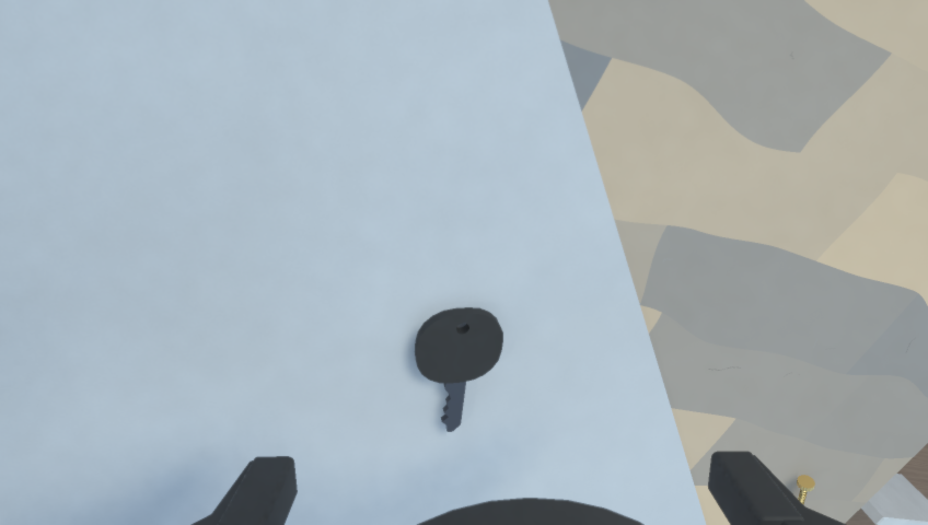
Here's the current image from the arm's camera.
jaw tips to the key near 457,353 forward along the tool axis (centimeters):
3.3
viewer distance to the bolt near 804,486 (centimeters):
27.3
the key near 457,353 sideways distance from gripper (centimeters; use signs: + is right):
-1.2
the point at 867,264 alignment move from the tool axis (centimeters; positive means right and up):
(13.1, 3.7)
